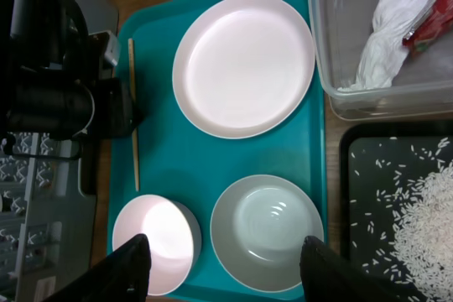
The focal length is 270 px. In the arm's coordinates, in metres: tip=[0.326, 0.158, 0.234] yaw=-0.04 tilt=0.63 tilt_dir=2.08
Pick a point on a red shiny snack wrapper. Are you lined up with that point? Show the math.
Red shiny snack wrapper: at (441, 21)
Spot straight below the gripper: (296, 199)
Gap right in the image ≈ 0.138 m
Gap up in the image ≈ 0.171 m
Image right, in the arm's axes = (cos(yaw), sin(yaw)) = (cos(-0.04), sin(-0.04)) = (0.999, -0.040)
Image up, in the arm's axes = (-sin(yaw), cos(yaw)) = (0.040, 0.999)
Move = gap right · image right + gap up · image up = 0.138 · (0.999, -0.040) + 0.171 · (0.040, 0.999) = (0.145, 0.165) m
Goal = tip + move = (0.326, 0.158) + (0.145, 0.165) = (0.471, 0.323) m
Length of the move = √(0.145² + 0.165²) = 0.220 m
Lined up (within 0.02 m)? 0.220 ≥ 0.02, so no
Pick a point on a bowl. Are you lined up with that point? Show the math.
Bowl: at (264, 215)
Spot straight below the gripper: (296, 199)
Gap right in the image ≈ -0.037 m
Gap up in the image ≈ -0.021 m
Image right, in the arm's axes = (cos(yaw), sin(yaw)) = (cos(-0.04), sin(-0.04)) = (0.999, -0.040)
Image up, in the arm's axes = (-sin(yaw), cos(yaw)) = (0.040, 0.999)
Move = gap right · image right + gap up · image up = -0.037 · (0.999, -0.040) + (-0.021) · (0.040, 0.999) = (-0.038, -0.019) m
Goal = tip + move = (0.326, 0.158) + (-0.038, -0.019) = (0.288, 0.139) m
Length of the move = √((-0.038)² + (-0.019)²) = 0.042 m
Lined up (within 0.02 m)? 0.042 ≥ 0.02, so no
